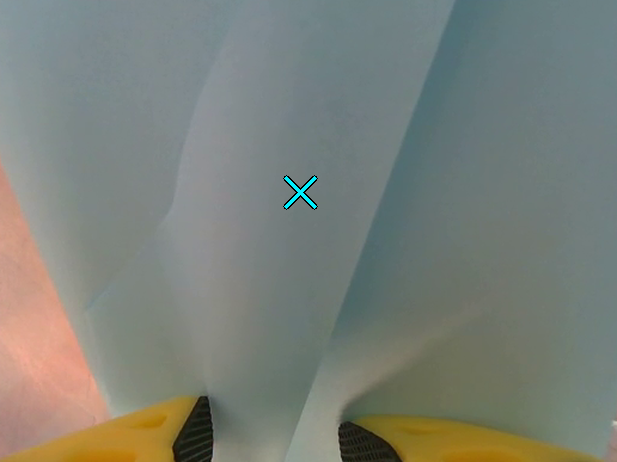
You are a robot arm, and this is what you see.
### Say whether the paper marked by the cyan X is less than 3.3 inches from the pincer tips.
Yes.

